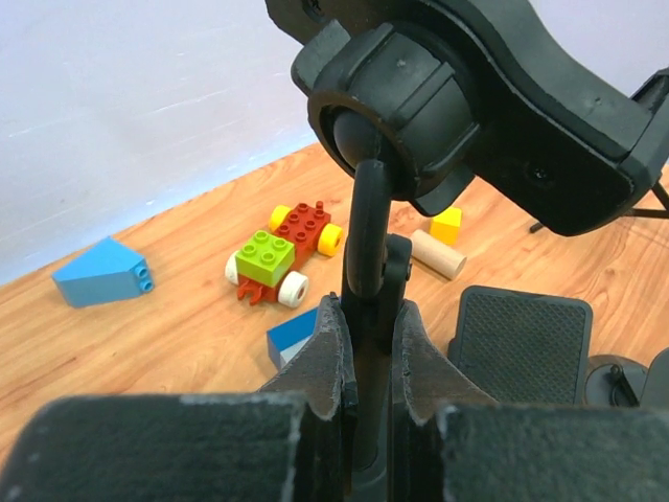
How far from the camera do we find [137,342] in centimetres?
33.6

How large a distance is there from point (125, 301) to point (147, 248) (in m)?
0.06

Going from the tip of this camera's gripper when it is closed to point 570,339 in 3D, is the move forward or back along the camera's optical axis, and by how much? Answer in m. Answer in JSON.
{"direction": "forward", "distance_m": 0.079}

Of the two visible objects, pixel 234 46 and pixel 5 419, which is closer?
pixel 5 419

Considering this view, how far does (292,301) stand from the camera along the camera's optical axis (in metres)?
0.35

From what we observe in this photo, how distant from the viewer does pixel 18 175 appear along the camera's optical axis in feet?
1.11

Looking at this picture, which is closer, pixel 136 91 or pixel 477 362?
pixel 477 362

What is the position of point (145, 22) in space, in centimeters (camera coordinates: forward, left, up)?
(33.9, 13.4, 16.4)

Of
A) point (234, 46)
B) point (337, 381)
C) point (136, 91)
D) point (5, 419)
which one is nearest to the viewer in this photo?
point (337, 381)

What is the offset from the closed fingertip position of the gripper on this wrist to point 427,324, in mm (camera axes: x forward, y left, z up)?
(210, -61, -41)

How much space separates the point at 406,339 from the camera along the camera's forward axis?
0.343ft

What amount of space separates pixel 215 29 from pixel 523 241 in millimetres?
335

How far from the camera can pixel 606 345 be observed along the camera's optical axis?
35.1 centimetres

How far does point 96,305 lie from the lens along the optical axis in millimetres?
357

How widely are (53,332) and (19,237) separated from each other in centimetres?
8.0

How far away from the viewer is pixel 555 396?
0.22 m

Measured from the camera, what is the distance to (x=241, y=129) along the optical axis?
17.83 inches

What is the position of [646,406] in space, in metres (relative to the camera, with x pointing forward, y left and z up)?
(0.250, -0.187, -0.093)

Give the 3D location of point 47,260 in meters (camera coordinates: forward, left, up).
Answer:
(0.383, 0.228, -0.008)

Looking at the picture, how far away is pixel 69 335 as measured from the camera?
338 mm

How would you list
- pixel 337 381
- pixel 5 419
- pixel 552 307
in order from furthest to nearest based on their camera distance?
pixel 5 419 → pixel 552 307 → pixel 337 381

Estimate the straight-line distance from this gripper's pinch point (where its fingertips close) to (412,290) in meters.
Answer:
0.24

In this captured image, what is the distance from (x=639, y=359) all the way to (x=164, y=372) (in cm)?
36.6

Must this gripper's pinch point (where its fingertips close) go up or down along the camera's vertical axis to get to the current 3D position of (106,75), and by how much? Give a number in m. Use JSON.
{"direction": "up", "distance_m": 0.144}

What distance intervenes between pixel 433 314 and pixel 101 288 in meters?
0.25

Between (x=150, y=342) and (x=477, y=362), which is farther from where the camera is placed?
(x=150, y=342)

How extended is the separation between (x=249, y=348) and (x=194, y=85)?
0.23 m
